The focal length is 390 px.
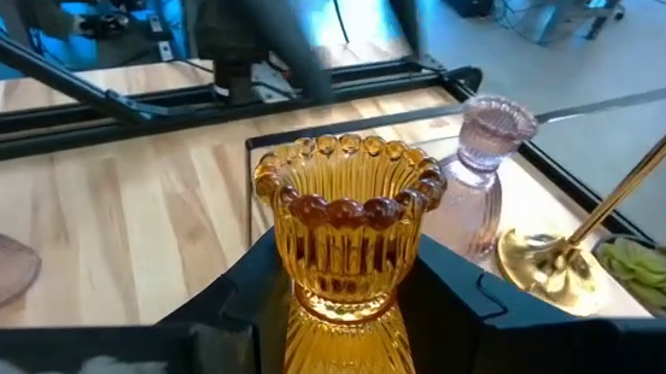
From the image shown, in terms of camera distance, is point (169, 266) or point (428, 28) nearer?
point (169, 266)

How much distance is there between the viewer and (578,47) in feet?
10.168

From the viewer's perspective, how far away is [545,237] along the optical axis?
0.849 feet

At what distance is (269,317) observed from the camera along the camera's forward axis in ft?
0.227

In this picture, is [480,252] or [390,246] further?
[480,252]

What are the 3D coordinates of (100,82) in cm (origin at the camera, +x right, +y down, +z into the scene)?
(-35.5, -15.9, 57.3)

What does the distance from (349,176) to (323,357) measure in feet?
0.138

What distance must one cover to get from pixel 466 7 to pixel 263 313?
3.662 metres

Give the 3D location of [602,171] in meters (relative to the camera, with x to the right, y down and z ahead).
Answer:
(1.345, -0.076, 2.022)

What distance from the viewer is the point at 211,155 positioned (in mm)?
498

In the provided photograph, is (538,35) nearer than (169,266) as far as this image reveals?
No

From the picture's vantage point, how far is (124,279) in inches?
14.26

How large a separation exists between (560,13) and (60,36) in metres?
3.218

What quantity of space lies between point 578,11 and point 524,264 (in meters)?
3.550

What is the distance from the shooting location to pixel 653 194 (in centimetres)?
193.9

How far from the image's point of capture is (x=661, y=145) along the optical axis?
7.34 inches

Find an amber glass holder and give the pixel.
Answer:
(346, 244)

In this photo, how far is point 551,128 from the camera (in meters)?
2.244
